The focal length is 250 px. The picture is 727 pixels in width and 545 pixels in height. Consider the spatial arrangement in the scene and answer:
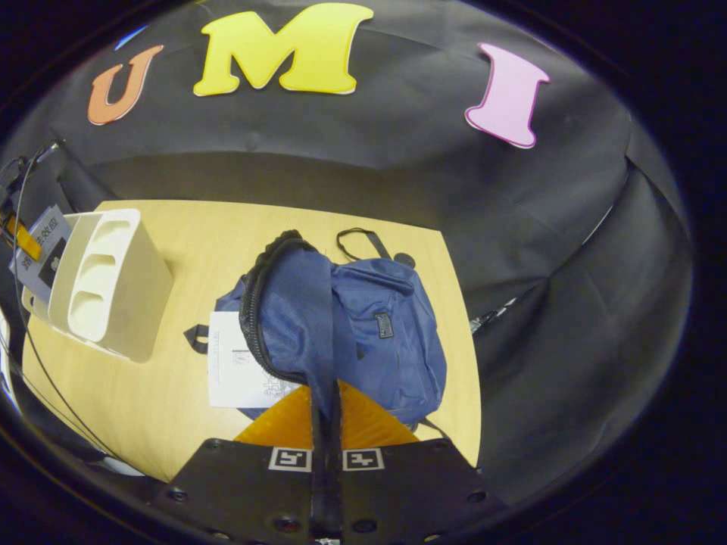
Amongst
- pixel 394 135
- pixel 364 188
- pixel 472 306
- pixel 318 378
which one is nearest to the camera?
pixel 318 378

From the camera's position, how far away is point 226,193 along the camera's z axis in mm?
577

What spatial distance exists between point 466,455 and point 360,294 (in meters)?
0.410

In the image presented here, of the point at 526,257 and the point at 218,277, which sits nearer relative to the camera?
the point at 218,277

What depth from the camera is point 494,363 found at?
36.13 inches

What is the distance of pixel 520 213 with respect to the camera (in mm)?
556

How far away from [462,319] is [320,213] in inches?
18.22

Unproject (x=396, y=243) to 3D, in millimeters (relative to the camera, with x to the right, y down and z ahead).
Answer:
(85, -85, 625)

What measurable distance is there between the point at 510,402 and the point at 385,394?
765mm

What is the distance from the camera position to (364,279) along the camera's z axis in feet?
1.447

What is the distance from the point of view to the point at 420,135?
1.402ft

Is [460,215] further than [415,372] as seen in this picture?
Yes

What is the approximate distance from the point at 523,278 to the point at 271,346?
825 millimetres

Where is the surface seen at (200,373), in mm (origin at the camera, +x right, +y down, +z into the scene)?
(-261, 184, 308)

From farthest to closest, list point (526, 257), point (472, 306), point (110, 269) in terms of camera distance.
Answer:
point (472, 306)
point (526, 257)
point (110, 269)

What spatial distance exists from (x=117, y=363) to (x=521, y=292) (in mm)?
1165

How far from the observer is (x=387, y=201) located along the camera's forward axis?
0.608m

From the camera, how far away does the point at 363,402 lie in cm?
11.2

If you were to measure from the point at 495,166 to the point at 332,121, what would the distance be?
1.196 ft

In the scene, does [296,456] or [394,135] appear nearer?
[296,456]

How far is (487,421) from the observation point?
0.771 meters

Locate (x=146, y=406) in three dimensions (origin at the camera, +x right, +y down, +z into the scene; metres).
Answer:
(-0.350, 0.246, 0.229)

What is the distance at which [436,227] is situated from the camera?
684 millimetres
